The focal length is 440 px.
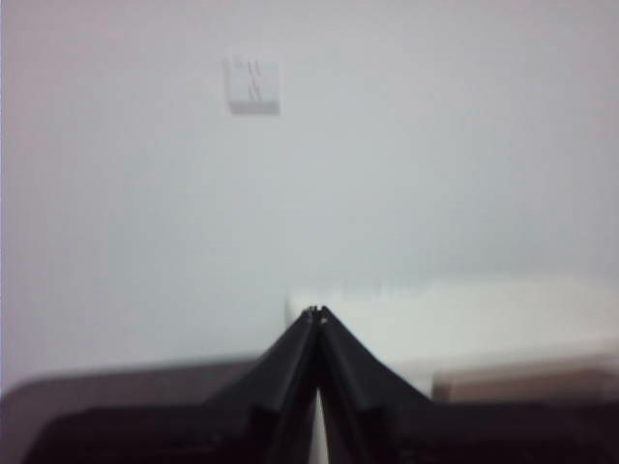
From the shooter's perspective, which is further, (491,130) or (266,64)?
(491,130)

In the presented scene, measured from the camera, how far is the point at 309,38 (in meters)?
0.731

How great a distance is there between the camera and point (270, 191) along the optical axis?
764 millimetres

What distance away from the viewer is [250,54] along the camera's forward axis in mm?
716

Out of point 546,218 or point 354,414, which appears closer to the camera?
point 354,414

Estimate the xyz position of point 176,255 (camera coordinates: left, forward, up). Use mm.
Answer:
(239, 748, -40)

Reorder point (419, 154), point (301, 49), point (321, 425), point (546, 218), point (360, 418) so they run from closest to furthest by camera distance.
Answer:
1. point (360, 418)
2. point (321, 425)
3. point (301, 49)
4. point (419, 154)
5. point (546, 218)

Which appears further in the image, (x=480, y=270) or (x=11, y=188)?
(x=480, y=270)

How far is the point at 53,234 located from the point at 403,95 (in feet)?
2.057

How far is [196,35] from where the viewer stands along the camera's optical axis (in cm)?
69.4

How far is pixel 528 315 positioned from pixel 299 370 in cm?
37.0

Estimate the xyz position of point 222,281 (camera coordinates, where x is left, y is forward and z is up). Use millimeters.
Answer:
(165, 771, -87)

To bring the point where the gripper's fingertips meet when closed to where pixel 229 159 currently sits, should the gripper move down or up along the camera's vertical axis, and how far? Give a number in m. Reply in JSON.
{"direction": "up", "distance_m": 0.154}

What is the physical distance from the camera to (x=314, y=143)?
0.765 m

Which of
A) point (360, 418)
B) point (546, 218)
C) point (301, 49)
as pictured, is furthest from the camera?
point (546, 218)

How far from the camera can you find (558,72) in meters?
0.823

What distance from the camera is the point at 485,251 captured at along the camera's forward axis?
85.7 centimetres

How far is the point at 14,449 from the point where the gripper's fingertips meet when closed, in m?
0.600

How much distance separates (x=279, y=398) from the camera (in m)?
0.080

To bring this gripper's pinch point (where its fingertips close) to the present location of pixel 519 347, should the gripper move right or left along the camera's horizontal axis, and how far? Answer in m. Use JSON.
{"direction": "right", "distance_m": 0.151}

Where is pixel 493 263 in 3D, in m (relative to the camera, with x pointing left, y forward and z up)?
(-0.347, 0.863, -0.061)

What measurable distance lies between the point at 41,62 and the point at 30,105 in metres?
0.066

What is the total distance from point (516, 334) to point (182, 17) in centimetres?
64.7

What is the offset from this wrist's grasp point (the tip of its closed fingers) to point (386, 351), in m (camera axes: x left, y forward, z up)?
(-0.051, 0.206, -0.060)

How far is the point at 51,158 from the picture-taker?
682 mm

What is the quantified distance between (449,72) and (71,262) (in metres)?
0.719

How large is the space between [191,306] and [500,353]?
569 millimetres
